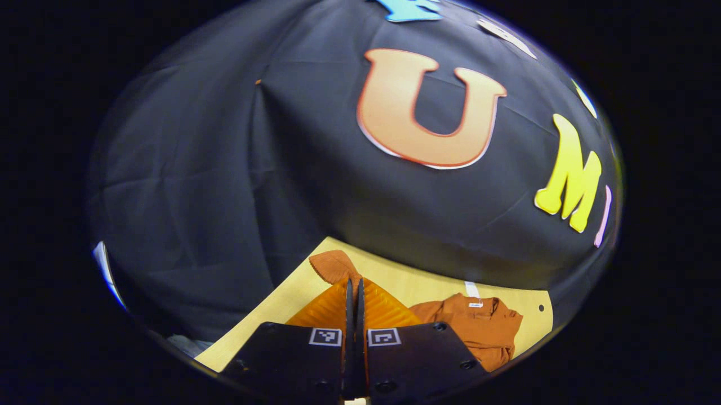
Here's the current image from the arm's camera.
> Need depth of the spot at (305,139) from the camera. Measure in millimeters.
approx. 373 mm
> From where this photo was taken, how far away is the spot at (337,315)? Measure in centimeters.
approx. 8.4 cm
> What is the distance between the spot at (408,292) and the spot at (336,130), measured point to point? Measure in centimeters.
approx. 47.4 cm
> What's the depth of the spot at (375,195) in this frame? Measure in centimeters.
approx. 38.9 cm
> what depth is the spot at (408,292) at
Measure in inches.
approx. 16.1 in
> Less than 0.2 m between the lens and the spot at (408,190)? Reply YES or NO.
NO
